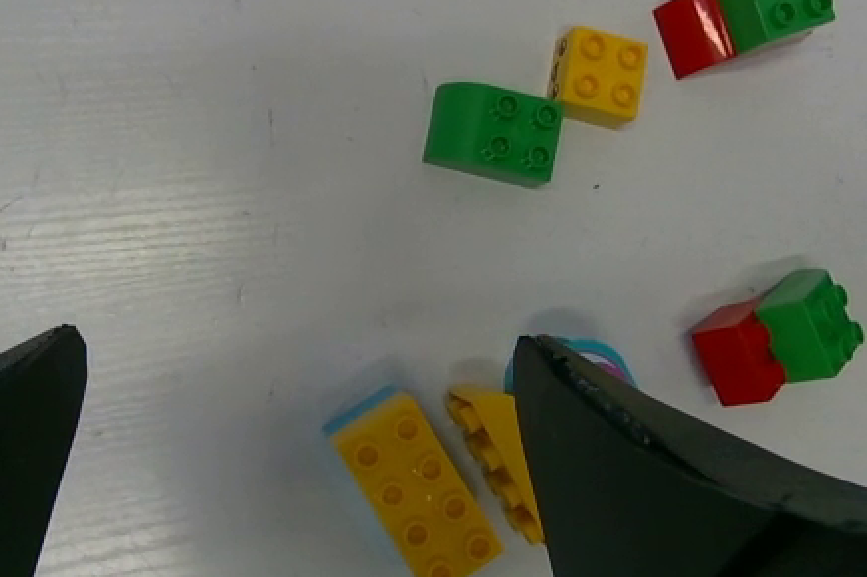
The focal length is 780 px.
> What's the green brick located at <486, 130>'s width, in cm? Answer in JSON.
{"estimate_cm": 3.3}
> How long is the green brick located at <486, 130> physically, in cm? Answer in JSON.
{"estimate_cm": 4.9}
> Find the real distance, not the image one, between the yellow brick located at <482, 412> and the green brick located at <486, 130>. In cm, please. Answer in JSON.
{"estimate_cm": 10.5}
